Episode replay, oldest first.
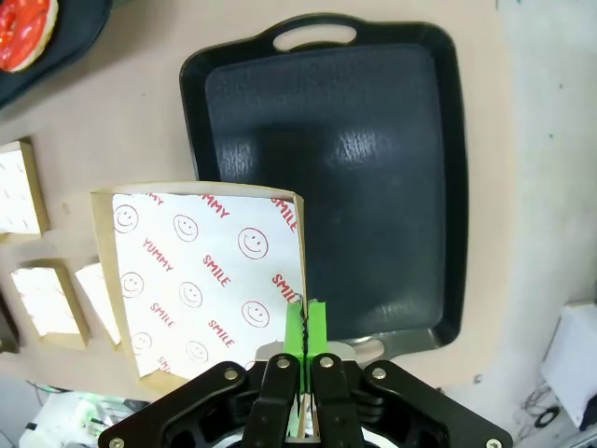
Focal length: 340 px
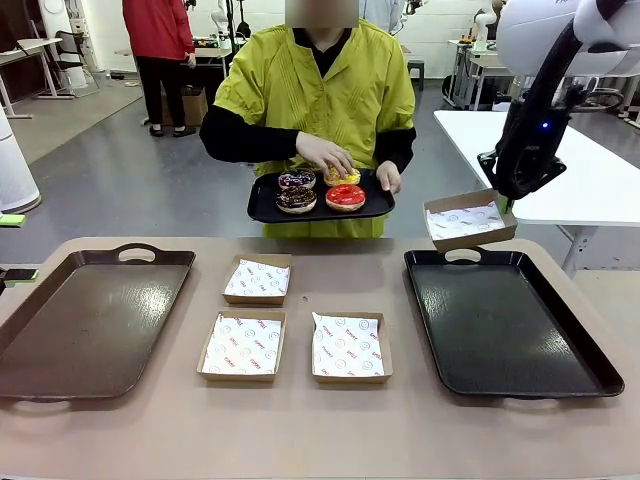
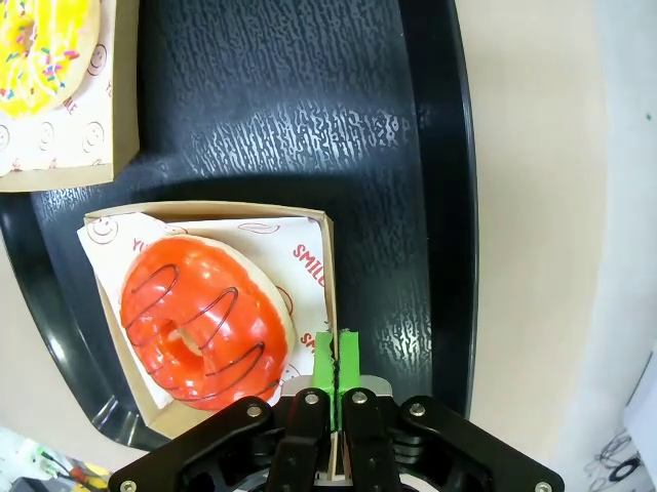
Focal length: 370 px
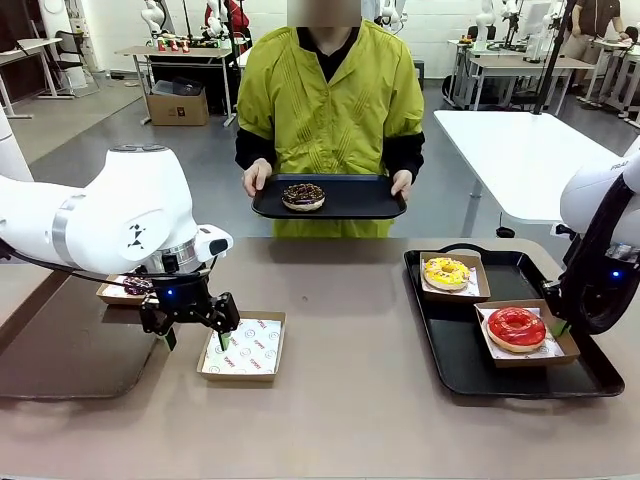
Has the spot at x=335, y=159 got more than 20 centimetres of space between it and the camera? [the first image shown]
Yep.
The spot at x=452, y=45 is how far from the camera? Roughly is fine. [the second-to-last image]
12 centimetres.
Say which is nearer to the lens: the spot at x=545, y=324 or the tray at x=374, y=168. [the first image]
The tray at x=374, y=168.
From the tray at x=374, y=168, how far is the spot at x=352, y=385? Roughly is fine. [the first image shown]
29 centimetres.
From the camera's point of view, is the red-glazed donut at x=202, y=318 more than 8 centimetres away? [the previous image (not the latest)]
Yep.
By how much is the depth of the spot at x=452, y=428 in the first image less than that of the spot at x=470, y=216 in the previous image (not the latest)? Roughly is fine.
7 centimetres.
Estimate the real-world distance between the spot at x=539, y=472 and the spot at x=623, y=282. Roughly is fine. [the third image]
139 centimetres.
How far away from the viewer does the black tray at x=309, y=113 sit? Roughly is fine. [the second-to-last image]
16 centimetres.
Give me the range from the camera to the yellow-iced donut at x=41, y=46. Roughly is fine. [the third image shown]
12 centimetres.
